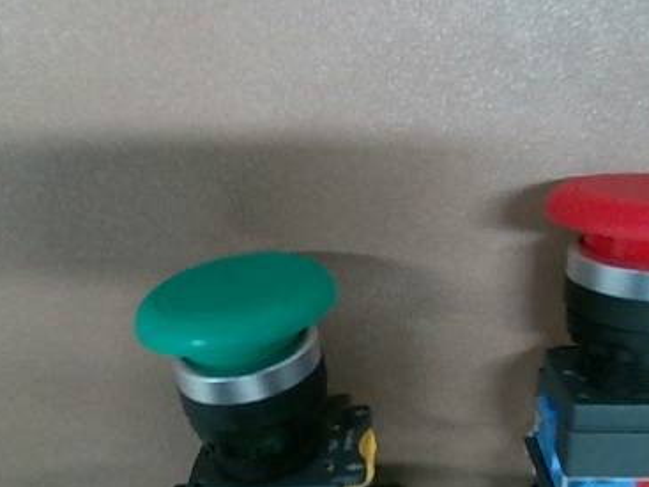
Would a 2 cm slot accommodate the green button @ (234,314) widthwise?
No

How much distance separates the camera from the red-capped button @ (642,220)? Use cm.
10.9 cm, roughly.

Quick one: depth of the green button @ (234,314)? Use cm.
Somewhere near 11.7 cm.

